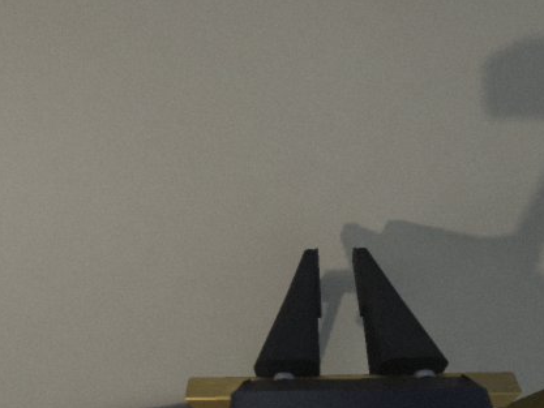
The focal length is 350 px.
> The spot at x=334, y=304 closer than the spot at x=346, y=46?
no
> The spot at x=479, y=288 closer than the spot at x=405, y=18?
no
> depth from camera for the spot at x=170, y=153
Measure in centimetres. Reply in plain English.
By my estimate, the spot at x=170, y=153 is 14.9 centimetres from the camera.
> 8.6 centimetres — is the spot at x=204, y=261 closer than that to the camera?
no
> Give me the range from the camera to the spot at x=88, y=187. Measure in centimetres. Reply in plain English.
The z-distance from the camera to the spot at x=88, y=187 is 15.0 centimetres.
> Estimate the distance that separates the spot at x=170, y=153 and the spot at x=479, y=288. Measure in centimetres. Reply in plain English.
A straight line from the spot at x=170, y=153 to the spot at x=479, y=288 would be 16.2 centimetres long.
